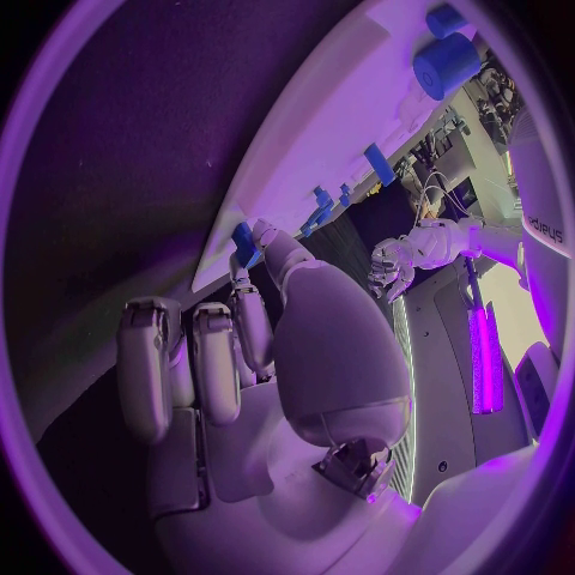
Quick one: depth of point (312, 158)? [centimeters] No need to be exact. 8 cm
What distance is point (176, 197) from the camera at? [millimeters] 65 mm
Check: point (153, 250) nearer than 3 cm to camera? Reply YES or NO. NO
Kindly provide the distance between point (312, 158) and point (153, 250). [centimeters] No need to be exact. 11 cm
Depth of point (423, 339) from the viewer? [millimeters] 1513 mm
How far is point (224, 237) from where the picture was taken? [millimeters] 123 mm
